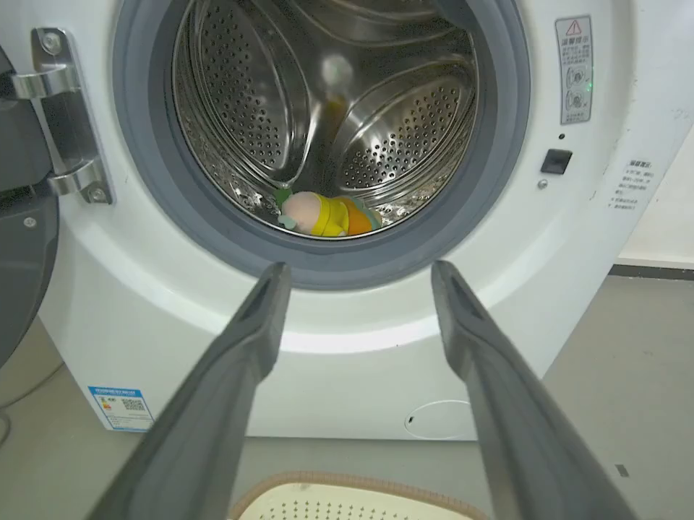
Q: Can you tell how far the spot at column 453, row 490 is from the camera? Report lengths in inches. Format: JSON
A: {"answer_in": 20.7}
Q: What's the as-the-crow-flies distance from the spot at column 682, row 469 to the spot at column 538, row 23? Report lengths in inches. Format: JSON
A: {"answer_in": 30.2}
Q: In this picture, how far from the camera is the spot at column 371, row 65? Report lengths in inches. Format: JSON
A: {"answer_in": 23.7}
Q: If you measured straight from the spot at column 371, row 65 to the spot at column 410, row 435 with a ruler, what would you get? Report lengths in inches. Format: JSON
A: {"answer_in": 24.3}
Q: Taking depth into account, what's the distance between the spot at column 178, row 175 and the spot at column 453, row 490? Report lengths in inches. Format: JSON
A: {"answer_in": 22.3}
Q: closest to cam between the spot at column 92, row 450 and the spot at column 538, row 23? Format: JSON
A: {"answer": "spot at column 538, row 23"}
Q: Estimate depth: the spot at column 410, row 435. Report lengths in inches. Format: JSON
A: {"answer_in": 21.6}
